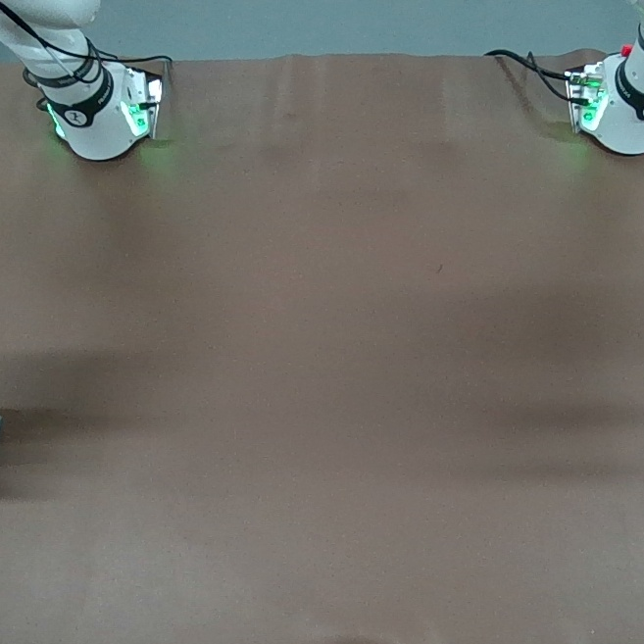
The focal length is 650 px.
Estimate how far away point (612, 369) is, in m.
1.116
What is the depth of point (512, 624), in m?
0.978
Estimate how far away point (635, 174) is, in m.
1.258
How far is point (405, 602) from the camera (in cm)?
99.3
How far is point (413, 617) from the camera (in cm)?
98.4
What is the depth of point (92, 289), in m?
1.200
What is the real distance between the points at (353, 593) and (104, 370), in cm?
57.6
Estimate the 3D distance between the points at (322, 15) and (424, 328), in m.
1.868
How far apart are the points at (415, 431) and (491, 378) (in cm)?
16.2
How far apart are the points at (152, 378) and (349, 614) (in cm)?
51.6
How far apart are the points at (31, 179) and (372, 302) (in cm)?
72.6
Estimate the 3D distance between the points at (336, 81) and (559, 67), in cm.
45.5
